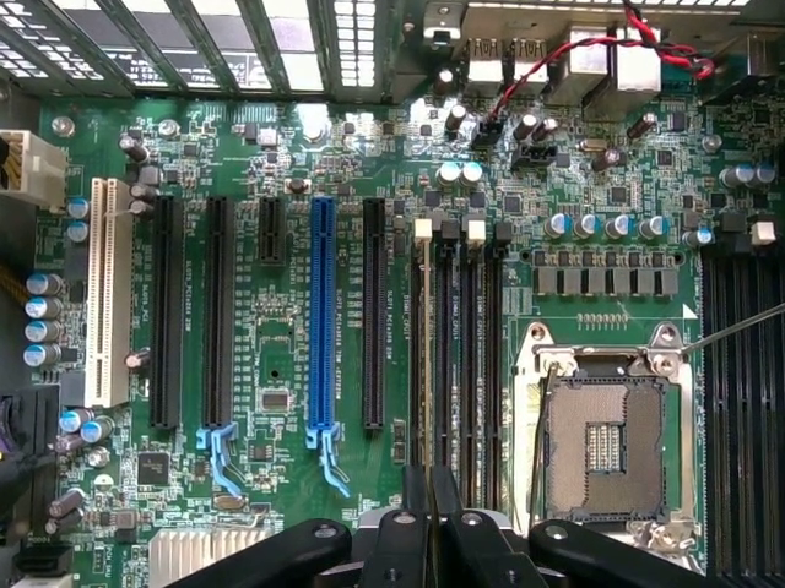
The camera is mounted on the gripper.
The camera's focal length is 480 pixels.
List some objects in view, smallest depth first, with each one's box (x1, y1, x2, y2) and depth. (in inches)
- cylindrical capacitor: [23, 343, 61, 368], 7.2 in
- cylindrical capacitor: [25, 296, 64, 318], 7.2 in
- cylindrical capacitor: [59, 408, 94, 434], 7.2 in
- cylindrical capacitor: [80, 415, 114, 443], 7.2 in
- cylindrical capacitor: [48, 488, 86, 518], 7.3 in
- blue expansion slot: [305, 197, 350, 497], 7.3 in
- cylindrical capacitor: [118, 135, 150, 164], 7.4 in
- black expansion slot: [148, 196, 184, 430], 7.6 in
- cylindrical capacitor: [531, 118, 558, 142], 7.6 in
- cylindrical capacitor: [513, 114, 537, 141], 7.6 in
- black expansion slot: [202, 197, 236, 429], 7.6 in
- cylindrical capacitor: [445, 104, 467, 132], 7.6 in
- cylindrical capacitor: [543, 213, 570, 239], 7.7 in
- cylindrical capacitor: [591, 148, 621, 173], 7.7 in
- cylindrical capacitor: [627, 113, 657, 140], 7.7 in
- cylindrical capacitor: [574, 214, 599, 239], 7.8 in
- black expansion slot: [362, 198, 388, 431], 7.8 in
- cylindrical capacitor: [605, 214, 632, 239], 7.8 in
- cylindrical capacitor: [639, 216, 668, 240], 7.8 in
- cylindrical capacitor: [719, 164, 754, 189], 7.9 in

